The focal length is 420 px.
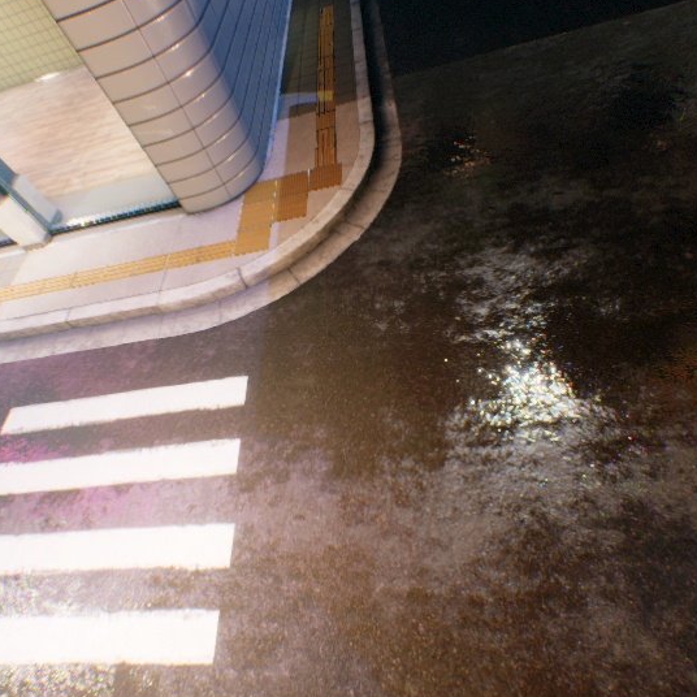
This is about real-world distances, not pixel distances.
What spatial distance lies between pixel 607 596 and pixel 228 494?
3.10 metres

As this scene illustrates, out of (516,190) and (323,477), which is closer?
(323,477)

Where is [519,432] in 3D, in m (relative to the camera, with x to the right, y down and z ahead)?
(1.47, 0.72, 3.65)

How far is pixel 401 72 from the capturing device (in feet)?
24.2

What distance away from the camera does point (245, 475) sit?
4004mm

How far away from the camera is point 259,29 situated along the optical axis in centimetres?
706

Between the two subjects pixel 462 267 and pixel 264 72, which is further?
pixel 264 72

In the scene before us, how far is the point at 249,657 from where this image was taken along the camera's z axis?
323cm

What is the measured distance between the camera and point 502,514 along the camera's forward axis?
3356 millimetres

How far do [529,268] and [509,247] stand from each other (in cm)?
38

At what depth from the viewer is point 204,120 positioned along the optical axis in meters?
5.12

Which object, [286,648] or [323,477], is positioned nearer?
[286,648]

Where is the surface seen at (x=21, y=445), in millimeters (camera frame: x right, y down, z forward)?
(-3824, 1125, 4808)

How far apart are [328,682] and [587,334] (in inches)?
142

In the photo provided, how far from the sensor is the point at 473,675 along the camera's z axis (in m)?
2.89

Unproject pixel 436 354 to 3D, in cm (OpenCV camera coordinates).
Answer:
(88, 5, 423)

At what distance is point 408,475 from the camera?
3668 mm

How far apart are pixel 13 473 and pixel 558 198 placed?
23.0 ft

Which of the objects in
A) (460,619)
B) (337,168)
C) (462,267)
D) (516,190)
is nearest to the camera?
(460,619)

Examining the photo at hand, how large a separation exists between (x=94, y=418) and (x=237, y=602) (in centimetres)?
275

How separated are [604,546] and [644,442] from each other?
90cm

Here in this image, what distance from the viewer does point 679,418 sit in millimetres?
3437

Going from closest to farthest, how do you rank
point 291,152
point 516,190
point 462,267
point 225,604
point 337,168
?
point 225,604 → point 462,267 → point 516,190 → point 337,168 → point 291,152
